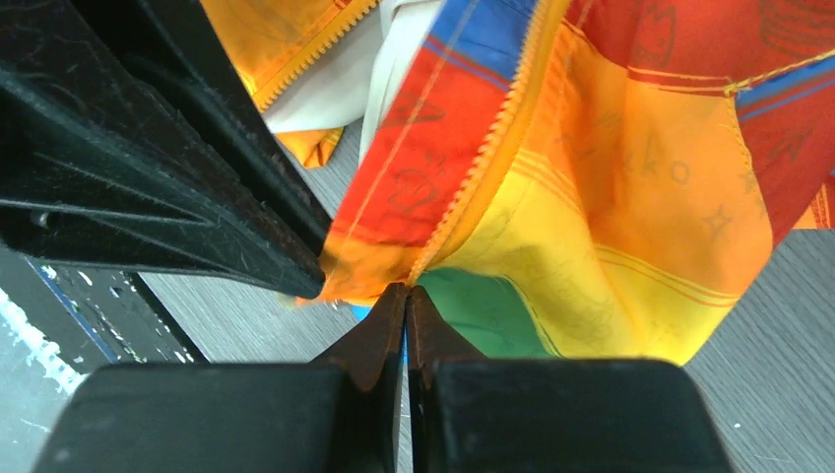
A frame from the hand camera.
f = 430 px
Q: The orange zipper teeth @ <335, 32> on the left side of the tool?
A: Yes.
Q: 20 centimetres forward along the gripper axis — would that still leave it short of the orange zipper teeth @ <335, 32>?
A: No.
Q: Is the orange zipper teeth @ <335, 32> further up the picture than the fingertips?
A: Yes.
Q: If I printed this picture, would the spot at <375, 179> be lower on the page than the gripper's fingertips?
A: No.
